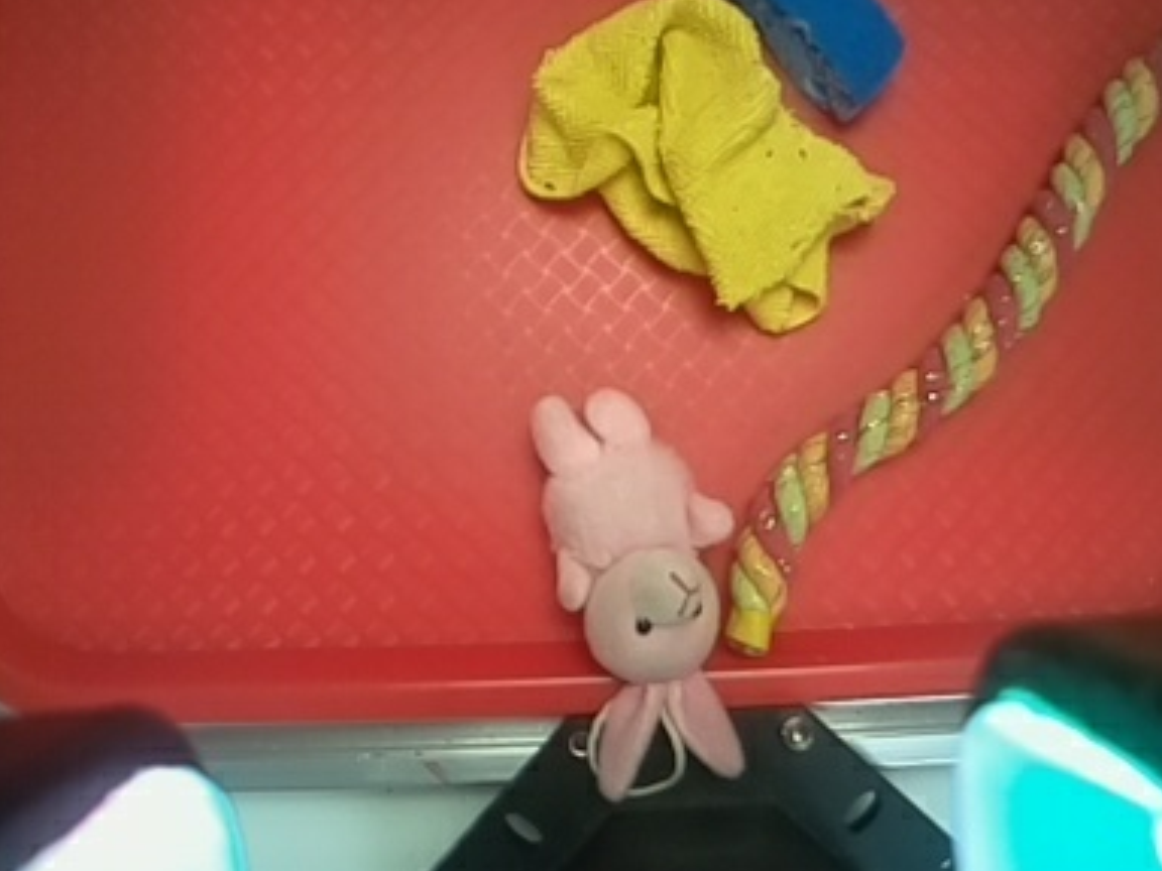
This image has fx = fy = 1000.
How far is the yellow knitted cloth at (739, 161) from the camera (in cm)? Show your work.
Real size ≈ 9.8 cm
Edge pixels: (553, 52), (853, 228)
Size in pixels = √((853 - 553)² + (228 - 52)²) = 348 px
Distance from the camera = focal length × real size / size in pixels = 1000 × 9.8 / 348 = 28.2 cm
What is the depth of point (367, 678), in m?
0.274
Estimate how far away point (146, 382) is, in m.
0.292
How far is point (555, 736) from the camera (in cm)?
26.8
